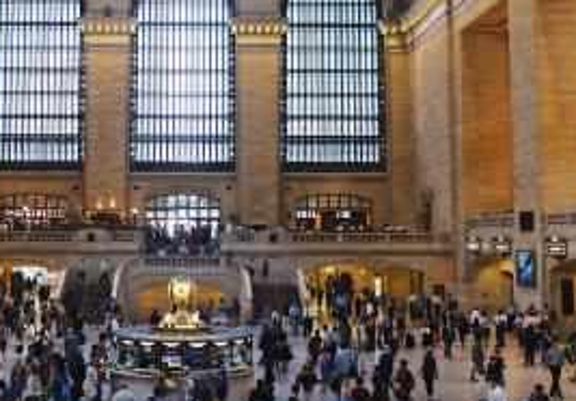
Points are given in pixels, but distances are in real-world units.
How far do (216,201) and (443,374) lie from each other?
24163 mm

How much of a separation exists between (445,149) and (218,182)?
10822mm

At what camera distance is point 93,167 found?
136 ft

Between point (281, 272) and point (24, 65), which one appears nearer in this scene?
point (281, 272)

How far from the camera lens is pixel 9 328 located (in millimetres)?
23915

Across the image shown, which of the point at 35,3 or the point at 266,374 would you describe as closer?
the point at 266,374

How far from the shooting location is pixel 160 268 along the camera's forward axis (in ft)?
99.0

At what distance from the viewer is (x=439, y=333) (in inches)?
1010

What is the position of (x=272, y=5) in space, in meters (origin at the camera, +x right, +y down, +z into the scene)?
(-0.72, -8.86, 42.68)

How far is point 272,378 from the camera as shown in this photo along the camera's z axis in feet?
54.4

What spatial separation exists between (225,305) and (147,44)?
1748 cm

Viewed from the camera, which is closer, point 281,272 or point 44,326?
point 44,326

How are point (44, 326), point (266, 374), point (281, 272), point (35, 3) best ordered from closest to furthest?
point (266, 374) → point (44, 326) → point (281, 272) → point (35, 3)

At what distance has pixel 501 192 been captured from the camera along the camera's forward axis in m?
35.2

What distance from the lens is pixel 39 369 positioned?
14.7 metres

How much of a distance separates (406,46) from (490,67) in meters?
8.11

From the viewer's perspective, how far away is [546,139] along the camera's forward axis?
89.8 feet

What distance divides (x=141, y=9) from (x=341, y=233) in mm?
14708

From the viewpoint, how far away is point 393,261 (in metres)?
36.1

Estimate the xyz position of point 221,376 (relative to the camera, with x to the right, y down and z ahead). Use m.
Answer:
(-1.08, 2.78, 15.09)

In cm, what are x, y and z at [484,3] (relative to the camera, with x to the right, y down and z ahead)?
(646, -658, 3196)

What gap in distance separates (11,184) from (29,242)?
25.3 ft

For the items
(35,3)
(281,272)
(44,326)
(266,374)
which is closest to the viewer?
(266,374)
